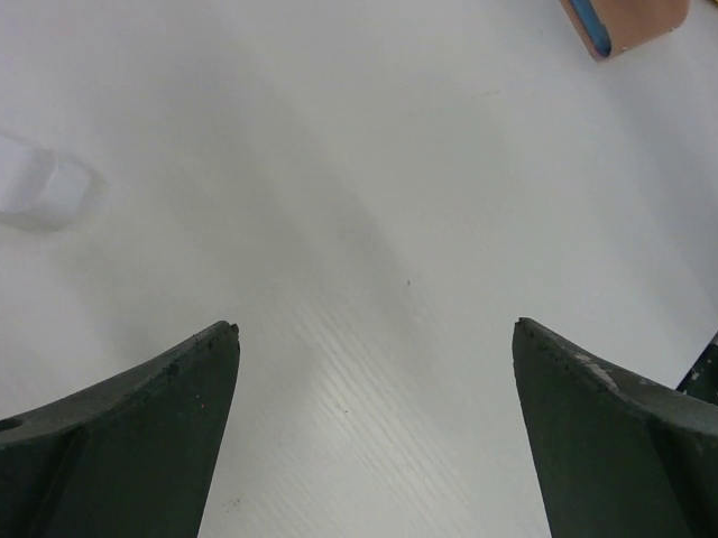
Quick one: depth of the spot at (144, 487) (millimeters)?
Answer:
Approximately 89 millimeters.
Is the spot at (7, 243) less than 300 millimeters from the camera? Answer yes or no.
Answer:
yes
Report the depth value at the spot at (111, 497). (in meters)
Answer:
It's roughly 0.079 meters from the lens.
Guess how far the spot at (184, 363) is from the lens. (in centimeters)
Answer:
Maybe 10.8 centimeters.
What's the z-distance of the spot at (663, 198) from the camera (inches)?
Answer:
The depth is 13.7 inches.
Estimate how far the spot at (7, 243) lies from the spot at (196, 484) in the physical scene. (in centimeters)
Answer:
15.2 centimeters
